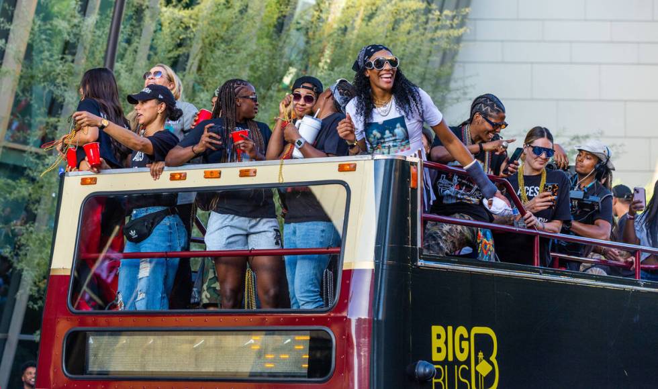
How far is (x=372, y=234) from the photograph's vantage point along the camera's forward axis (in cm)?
1049

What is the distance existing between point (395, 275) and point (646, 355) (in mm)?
3228

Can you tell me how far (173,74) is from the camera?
15.5 metres

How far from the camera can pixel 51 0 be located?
31.0 metres

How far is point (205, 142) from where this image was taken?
11.9 meters

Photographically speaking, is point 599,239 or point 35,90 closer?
point 599,239

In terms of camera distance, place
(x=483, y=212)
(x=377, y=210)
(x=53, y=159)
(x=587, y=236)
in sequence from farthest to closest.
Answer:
1. (x=53, y=159)
2. (x=587, y=236)
3. (x=483, y=212)
4. (x=377, y=210)

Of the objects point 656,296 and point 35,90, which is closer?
point 656,296

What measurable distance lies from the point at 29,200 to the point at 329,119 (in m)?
18.1

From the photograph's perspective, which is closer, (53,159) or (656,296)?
(656,296)

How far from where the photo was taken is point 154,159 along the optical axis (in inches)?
484

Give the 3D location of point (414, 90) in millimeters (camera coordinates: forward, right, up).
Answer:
(11592, 521, 635)

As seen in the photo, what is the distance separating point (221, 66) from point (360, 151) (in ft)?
67.9

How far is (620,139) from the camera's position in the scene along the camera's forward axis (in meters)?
50.6

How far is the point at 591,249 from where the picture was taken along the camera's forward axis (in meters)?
15.8

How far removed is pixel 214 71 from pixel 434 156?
1980 cm

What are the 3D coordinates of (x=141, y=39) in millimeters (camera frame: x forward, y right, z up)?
(31843, -3136, 2586)

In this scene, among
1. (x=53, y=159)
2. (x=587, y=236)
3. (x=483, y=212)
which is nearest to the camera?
(x=483, y=212)

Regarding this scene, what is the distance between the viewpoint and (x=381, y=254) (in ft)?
34.2

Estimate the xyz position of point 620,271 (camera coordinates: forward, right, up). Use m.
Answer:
(15.68, 2.40, -0.64)

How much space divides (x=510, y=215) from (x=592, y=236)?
2882 millimetres

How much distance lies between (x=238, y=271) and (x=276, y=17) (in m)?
24.7

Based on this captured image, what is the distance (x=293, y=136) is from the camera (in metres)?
12.1
